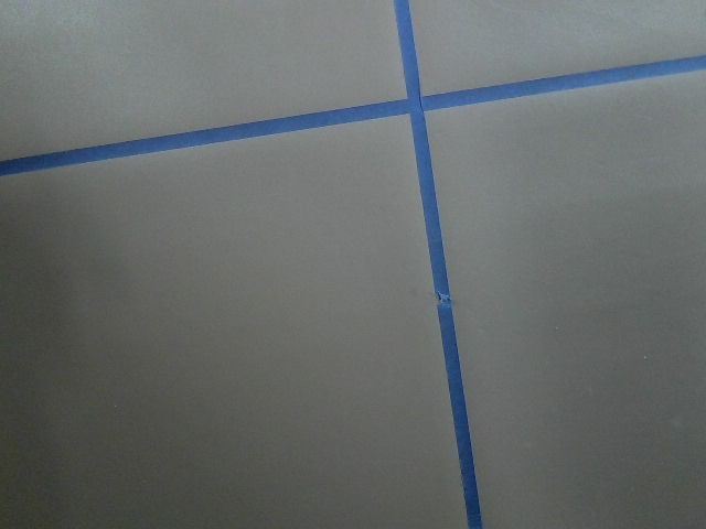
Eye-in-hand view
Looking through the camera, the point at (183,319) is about 36.8 centimetres away.
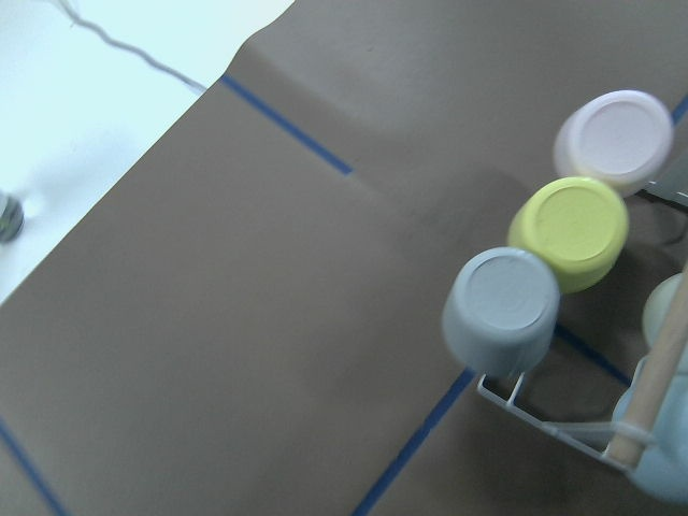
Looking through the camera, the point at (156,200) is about 52.2 centimetres away.
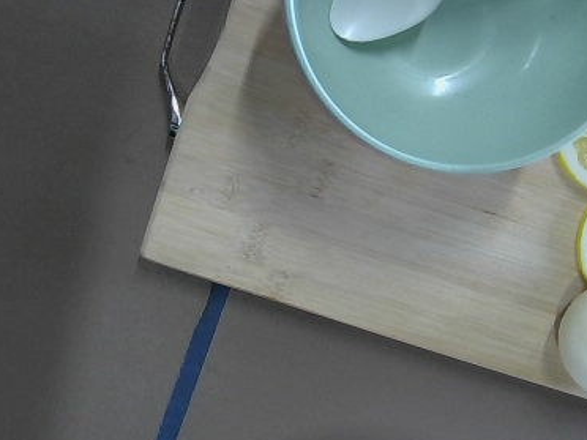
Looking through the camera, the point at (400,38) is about 31.9 centimetres away.
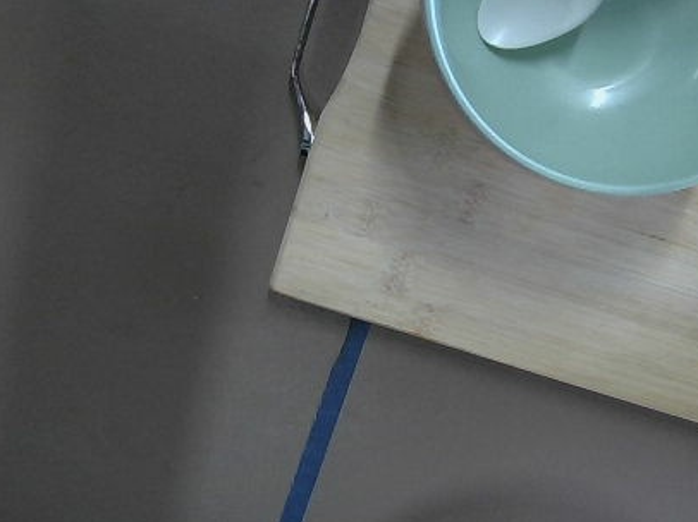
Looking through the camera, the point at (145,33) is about 33.4 centimetres away.
